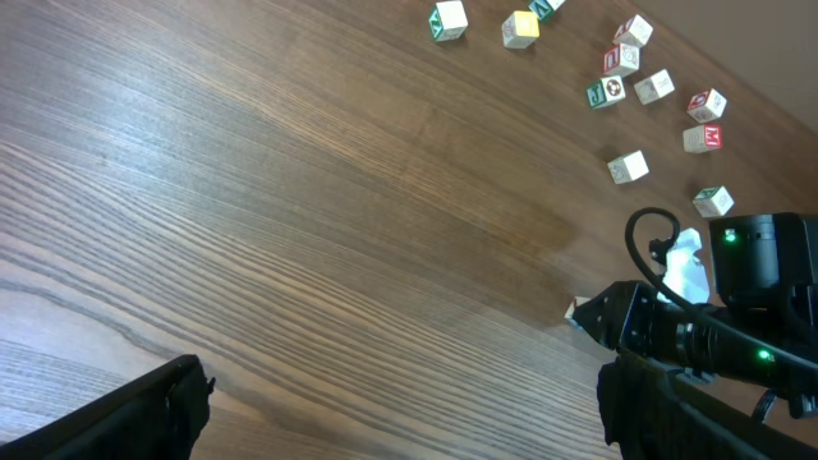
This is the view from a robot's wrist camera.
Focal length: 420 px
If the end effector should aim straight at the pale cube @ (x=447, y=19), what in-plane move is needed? right by 4.2 centimetres, up by 8.1 centimetres
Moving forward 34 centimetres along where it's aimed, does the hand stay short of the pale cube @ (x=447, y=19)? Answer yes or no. yes
